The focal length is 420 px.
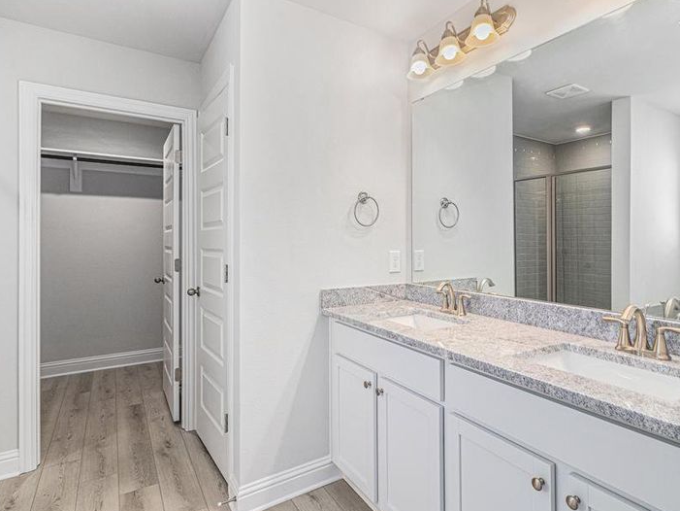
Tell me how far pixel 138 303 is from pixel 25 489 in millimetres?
2158

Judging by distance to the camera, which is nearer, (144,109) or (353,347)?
(353,347)

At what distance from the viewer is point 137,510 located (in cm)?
202

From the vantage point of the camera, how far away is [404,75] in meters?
2.40

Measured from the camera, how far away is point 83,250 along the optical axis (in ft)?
13.1

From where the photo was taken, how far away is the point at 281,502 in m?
2.06

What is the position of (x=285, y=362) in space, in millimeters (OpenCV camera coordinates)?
(-258, 517, 2088)

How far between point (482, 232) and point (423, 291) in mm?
472

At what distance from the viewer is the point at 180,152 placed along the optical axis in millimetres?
2728

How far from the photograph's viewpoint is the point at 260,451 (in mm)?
2035

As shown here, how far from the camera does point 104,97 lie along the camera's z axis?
2498 millimetres

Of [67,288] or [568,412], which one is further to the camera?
[67,288]

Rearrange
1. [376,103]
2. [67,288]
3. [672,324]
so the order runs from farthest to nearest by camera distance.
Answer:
[67,288] → [376,103] → [672,324]

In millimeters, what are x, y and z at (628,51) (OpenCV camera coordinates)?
(1002, -710, 1391)

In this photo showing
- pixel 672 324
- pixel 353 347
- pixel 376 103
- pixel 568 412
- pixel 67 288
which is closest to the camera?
pixel 568 412

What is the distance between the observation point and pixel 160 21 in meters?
2.25

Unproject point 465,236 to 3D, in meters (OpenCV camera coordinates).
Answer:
(0.65, -0.10, 2.13)

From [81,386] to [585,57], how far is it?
4.12 m

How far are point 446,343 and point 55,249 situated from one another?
3.76 metres

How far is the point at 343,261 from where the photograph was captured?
2219 millimetres

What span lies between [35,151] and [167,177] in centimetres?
84

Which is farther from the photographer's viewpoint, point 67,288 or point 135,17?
point 67,288

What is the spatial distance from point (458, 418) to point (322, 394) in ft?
3.18
